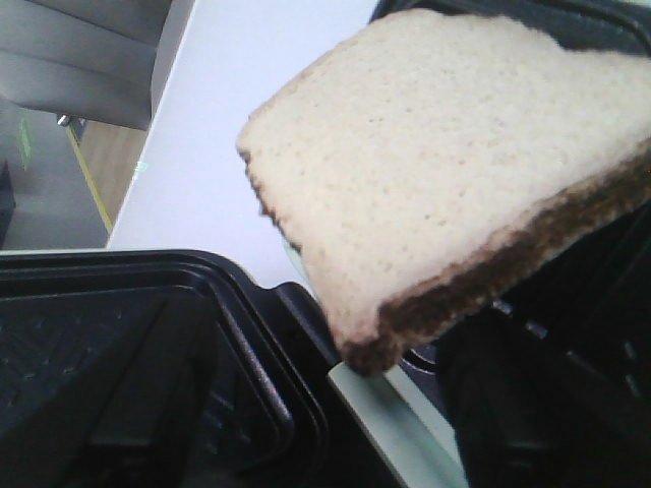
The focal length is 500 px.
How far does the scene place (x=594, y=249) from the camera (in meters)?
0.14

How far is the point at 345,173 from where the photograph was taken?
0.14 meters

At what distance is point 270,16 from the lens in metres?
0.40

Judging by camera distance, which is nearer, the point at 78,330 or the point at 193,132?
the point at 78,330

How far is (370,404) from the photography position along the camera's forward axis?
0.18m

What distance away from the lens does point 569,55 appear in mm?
133

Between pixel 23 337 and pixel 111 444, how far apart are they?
0.12 m

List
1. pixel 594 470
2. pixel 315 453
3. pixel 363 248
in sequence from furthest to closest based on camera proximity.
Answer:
1. pixel 315 453
2. pixel 363 248
3. pixel 594 470

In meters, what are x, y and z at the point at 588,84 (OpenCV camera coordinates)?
(0.063, -0.033, 0.121)

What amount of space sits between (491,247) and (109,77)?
133.3cm

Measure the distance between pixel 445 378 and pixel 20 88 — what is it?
1.27m

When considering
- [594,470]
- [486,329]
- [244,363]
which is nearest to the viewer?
[594,470]

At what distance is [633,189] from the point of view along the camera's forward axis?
0.362 feet

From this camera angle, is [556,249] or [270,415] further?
[270,415]

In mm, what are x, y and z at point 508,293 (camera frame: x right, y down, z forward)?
(60, 24, 165)

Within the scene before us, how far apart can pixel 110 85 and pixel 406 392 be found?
126.7 centimetres

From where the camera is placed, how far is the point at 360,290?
0.393ft

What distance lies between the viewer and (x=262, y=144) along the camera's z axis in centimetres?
16.8

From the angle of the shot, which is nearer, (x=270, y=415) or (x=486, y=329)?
(x=486, y=329)

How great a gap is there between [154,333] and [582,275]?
0.12 meters

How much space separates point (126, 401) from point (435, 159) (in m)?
0.09

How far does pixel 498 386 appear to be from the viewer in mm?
83

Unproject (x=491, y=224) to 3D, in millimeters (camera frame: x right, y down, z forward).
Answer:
(35, 1, 106)
